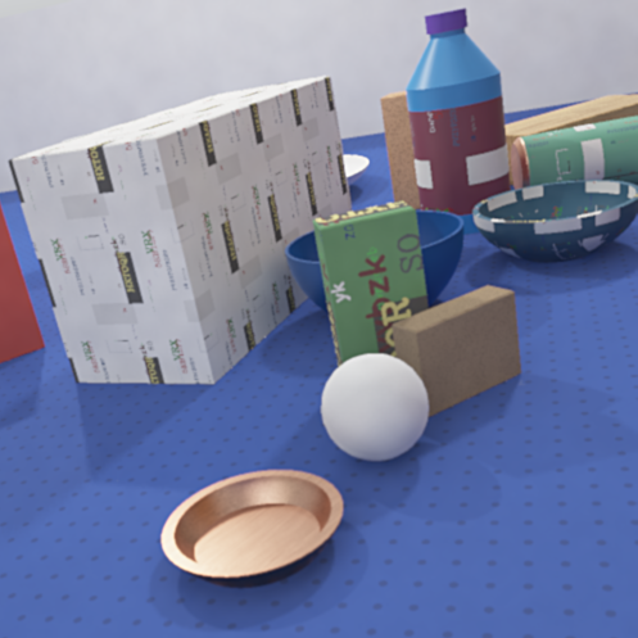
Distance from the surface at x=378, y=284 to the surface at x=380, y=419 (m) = 0.08
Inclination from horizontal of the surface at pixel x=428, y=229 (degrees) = 79
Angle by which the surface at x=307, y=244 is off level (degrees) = 84
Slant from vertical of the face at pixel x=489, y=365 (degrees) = 0
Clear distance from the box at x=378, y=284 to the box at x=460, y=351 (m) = 0.01
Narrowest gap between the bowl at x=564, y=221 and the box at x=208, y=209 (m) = 0.10
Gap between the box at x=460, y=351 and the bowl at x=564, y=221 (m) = 0.13
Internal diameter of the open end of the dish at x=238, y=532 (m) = 0.06
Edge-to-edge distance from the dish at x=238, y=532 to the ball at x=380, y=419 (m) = 0.02
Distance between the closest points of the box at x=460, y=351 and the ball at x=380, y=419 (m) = 0.01
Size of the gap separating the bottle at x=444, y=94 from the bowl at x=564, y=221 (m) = 0.04
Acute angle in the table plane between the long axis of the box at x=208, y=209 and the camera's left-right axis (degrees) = 68
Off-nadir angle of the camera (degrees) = 71
